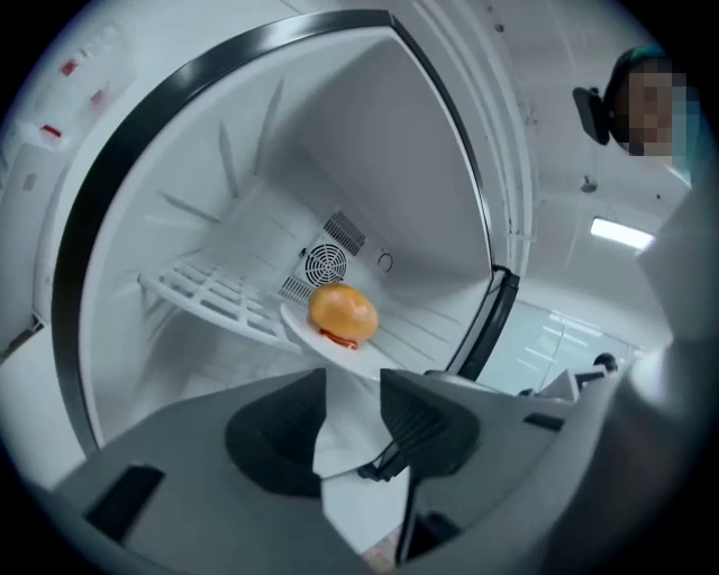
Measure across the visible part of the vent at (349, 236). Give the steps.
True size: about 7.5 cm
Edge pixels: (331, 218), (360, 248)
Apparent size = sqrt((360 - 331)^2 + (248 - 218)^2) = 42 px
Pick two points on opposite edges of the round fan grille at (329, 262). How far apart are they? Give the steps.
True size: about 7.1 cm
Edge pixels: (306, 267), (346, 260)
Apparent size = sqrt((346 - 306)^2 + (267 - 260)^2) = 41 px
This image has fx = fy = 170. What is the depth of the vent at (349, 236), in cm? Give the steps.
Distance = focal length * true size / apparent size = 170 * 7.5 / 42 = 30.4 cm
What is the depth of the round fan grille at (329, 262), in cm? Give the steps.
Distance = focal length * true size / apparent size = 170 * 7.1 / 41 = 29.4 cm
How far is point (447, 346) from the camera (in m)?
0.266
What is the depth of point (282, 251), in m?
0.235
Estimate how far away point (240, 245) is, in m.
0.199
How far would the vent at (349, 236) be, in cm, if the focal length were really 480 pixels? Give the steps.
Distance = focal length * true size / apparent size = 480 * 7.5 / 42 = 85.7 cm
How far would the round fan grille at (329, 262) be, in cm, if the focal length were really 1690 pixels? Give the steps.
Distance = focal length * true size / apparent size = 1690 * 7.1 / 41 = 292.7 cm
